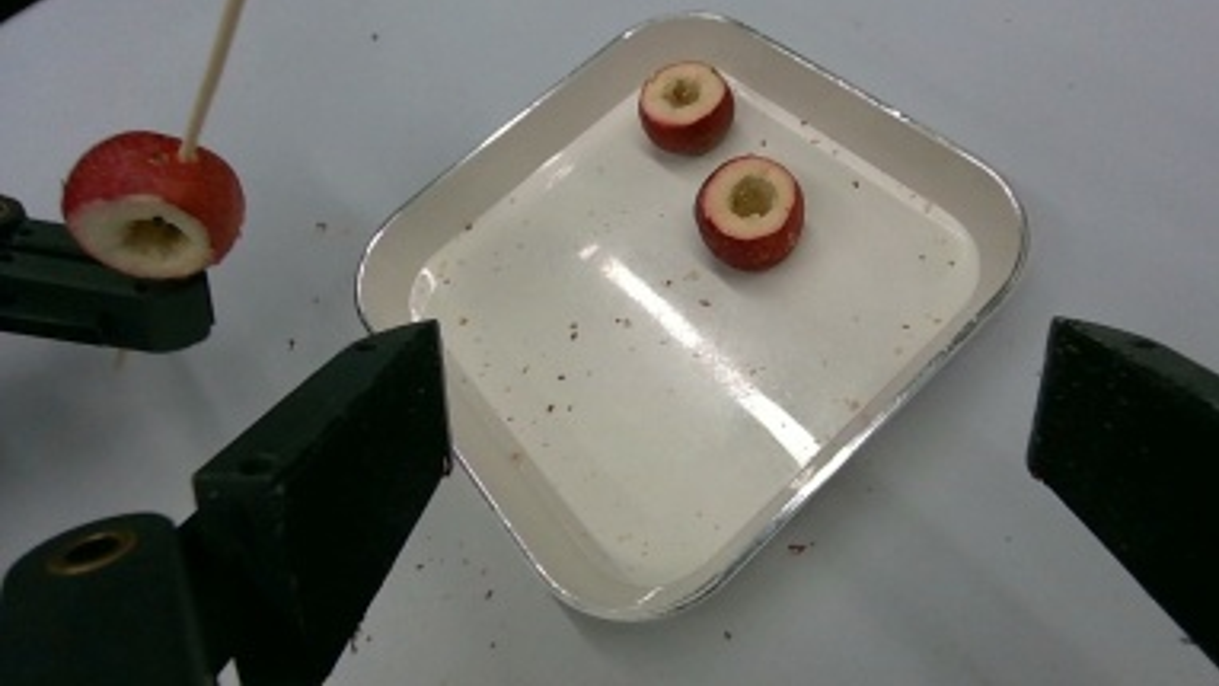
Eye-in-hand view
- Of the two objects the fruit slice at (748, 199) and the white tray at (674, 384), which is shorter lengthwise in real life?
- the fruit slice
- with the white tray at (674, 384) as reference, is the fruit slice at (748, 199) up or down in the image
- up
